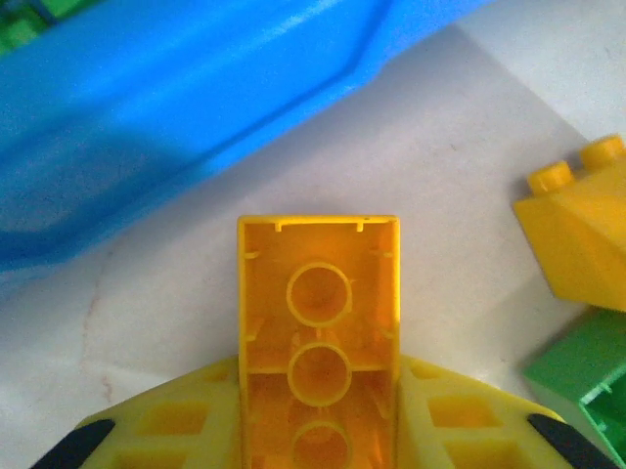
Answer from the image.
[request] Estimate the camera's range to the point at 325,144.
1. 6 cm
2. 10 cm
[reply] 2. 10 cm
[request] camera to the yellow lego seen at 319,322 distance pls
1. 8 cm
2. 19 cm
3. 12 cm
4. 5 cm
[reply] 1. 8 cm
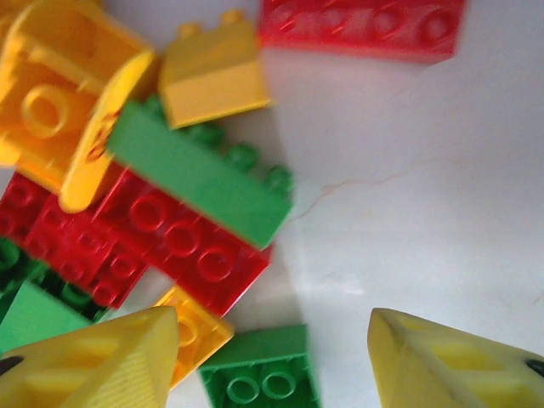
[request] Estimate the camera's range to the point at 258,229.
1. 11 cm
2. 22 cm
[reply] 1. 11 cm
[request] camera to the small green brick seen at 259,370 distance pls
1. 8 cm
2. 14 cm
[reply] 2. 14 cm
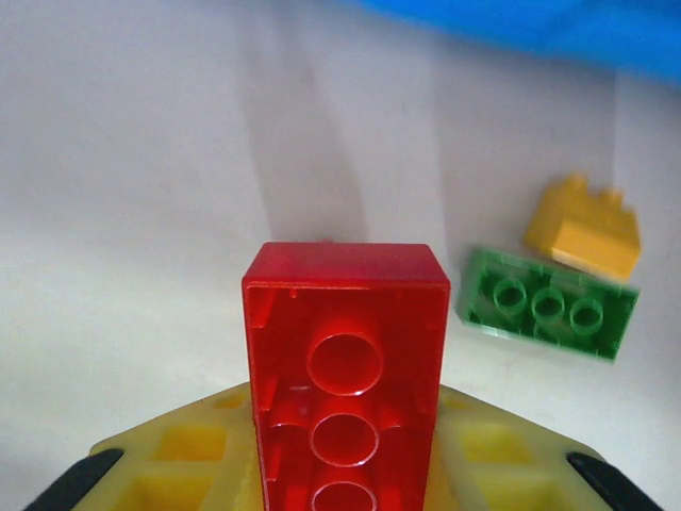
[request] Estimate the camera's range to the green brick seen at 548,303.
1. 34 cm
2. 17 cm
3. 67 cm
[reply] 2. 17 cm
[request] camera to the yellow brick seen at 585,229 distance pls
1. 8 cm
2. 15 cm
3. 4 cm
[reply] 2. 15 cm
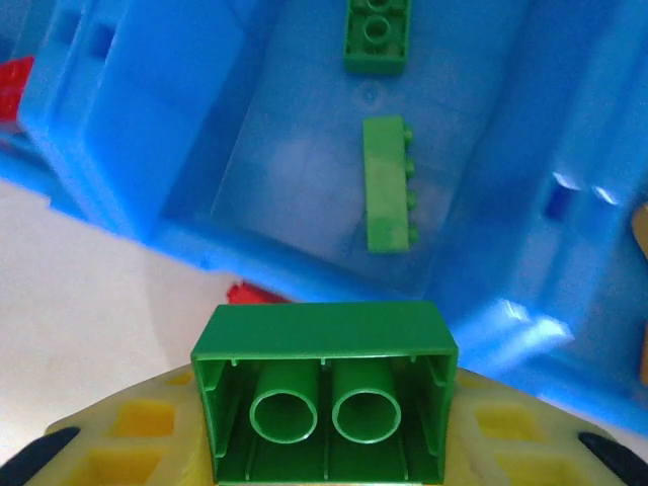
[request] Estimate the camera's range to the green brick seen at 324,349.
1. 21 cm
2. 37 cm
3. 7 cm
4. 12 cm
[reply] 3. 7 cm
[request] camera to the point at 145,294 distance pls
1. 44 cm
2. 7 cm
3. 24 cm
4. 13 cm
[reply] 3. 24 cm
